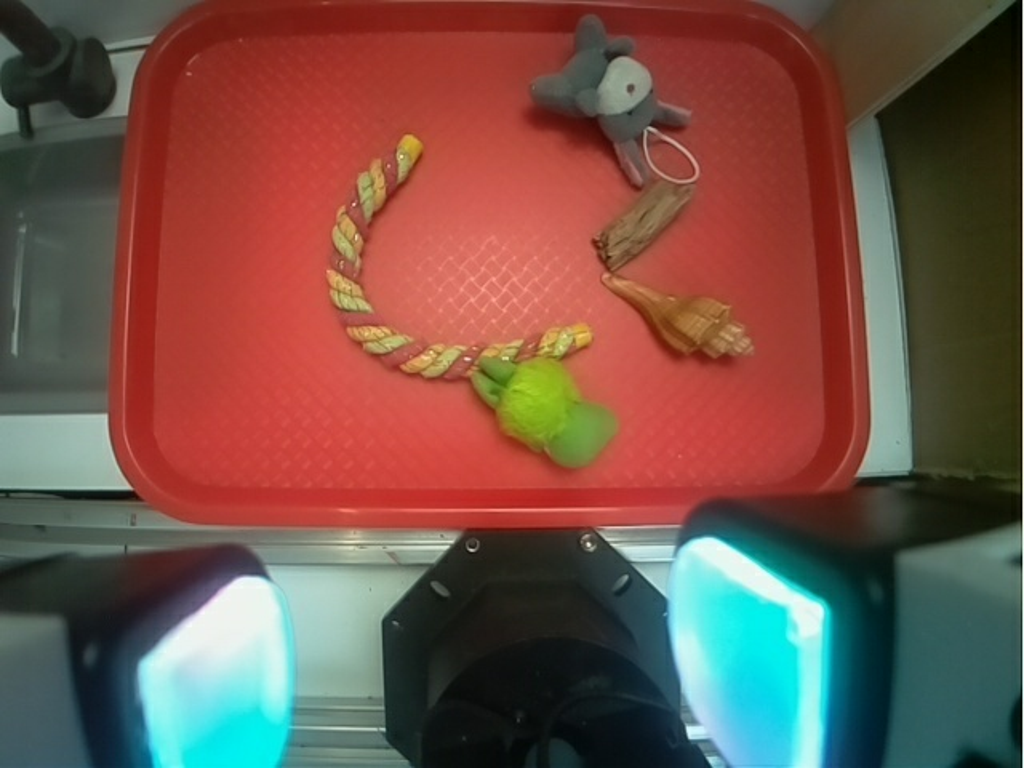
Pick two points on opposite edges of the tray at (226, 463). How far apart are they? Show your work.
Actual size ≈ 41.4 cm
Opposite edges: (117, 264), (856, 264)
Apparent size = 856 - 117 = 739 px
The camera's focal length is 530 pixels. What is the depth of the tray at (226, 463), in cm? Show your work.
Distance = focal length * actual size / apparent size = 530 * 41.4 / 739 = 29.7 cm
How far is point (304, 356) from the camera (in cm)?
29.1
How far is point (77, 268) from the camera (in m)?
0.296
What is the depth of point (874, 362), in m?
0.297
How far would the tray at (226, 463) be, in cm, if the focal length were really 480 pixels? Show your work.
Distance = focal length * actual size / apparent size = 480 * 41.4 / 739 = 26.9 cm
